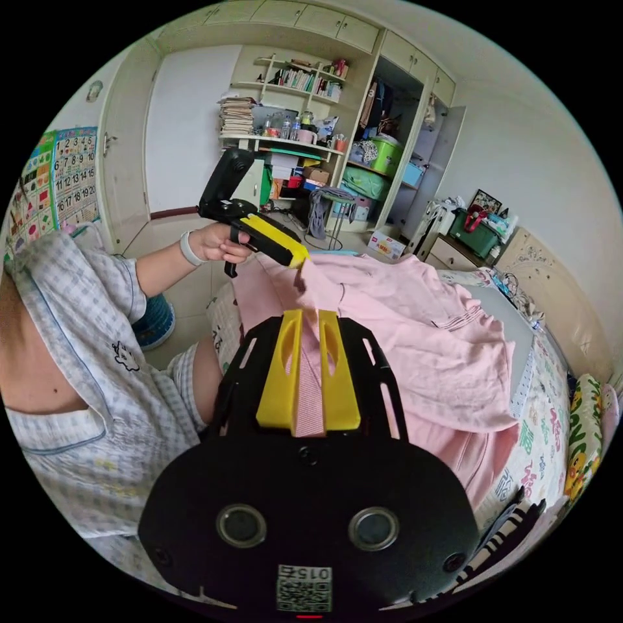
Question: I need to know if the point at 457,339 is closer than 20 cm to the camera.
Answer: No

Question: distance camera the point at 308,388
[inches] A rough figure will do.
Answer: 10

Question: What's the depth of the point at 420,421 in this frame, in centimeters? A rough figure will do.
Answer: 23

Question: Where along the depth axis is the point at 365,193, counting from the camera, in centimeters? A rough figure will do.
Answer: 202

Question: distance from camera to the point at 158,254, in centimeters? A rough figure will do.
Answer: 25

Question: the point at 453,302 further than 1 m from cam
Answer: No

